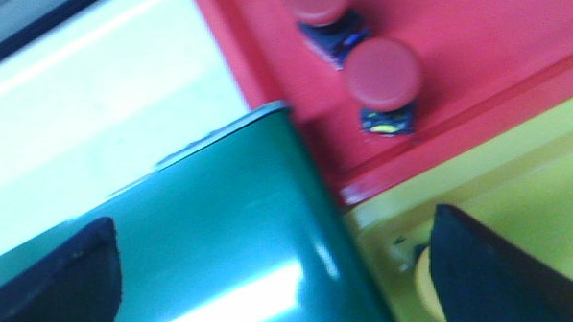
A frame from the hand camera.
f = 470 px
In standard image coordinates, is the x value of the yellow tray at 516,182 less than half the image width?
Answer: no
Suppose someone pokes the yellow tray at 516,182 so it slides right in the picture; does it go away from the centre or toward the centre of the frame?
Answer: away from the centre
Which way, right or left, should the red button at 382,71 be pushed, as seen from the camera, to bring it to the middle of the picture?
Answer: left
